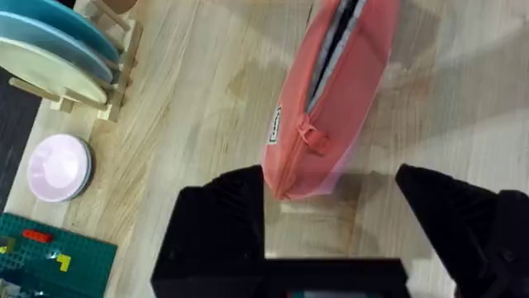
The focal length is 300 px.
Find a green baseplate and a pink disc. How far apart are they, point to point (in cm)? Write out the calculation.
Green baseplate: at (30, 265), depth ~ 34.6 cm
Pink disc: at (59, 166), depth ~ 35.7 cm
Difference across the image ~ 11.6 cm
Depth difference = 35.7 - 34.6 = 1.1 cm
Straight-line distance = sqrt(difference across the image**2 + depth difference**2) = sqrt(11.6**2 + 1.1**2) = 11.7 cm
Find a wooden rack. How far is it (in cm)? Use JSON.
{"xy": [131, 38], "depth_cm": 36.1}
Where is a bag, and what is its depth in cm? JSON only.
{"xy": [342, 57], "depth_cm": 22.6}
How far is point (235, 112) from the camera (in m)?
0.337
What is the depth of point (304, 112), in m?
0.226
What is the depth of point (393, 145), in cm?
30.0
